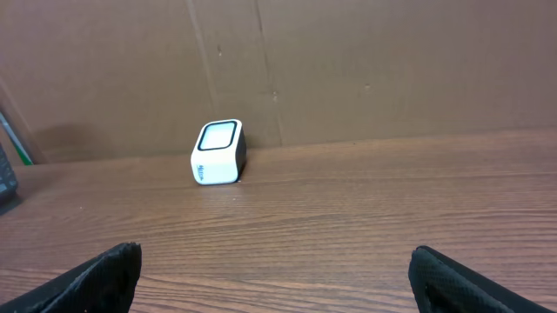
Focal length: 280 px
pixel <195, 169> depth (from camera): 52.9 centimetres.
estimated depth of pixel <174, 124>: 70.2 centimetres.
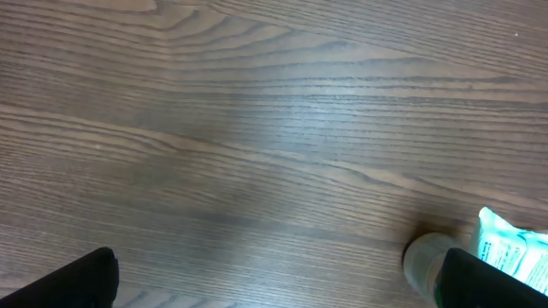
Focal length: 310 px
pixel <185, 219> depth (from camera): 30.8 centimetres.
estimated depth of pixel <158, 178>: 30.3 centimetres.
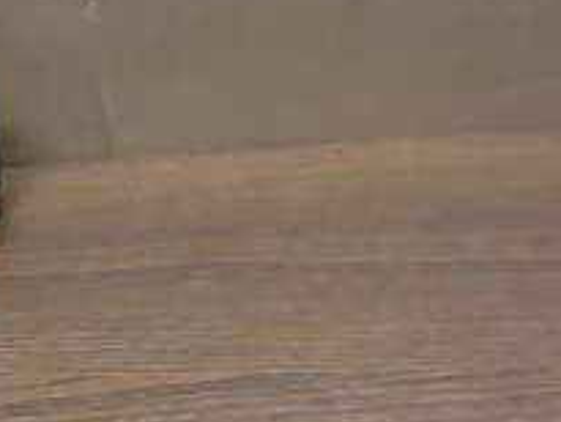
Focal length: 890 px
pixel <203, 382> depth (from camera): 40.7 centimetres.
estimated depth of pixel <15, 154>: 64.7 centimetres.
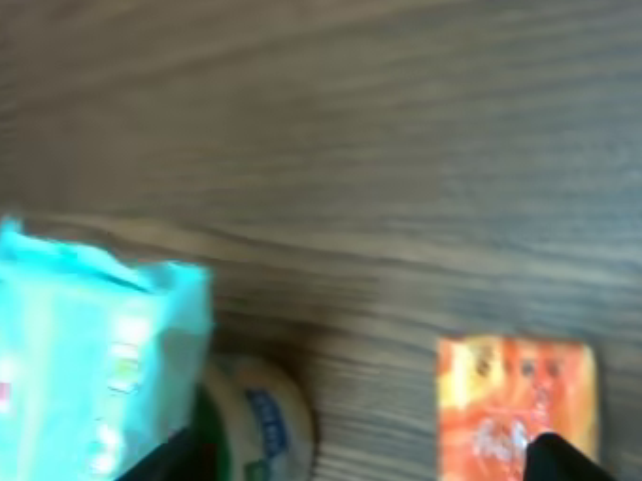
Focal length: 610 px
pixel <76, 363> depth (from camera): 15.9 centimetres.
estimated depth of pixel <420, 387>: 22.8 centimetres.
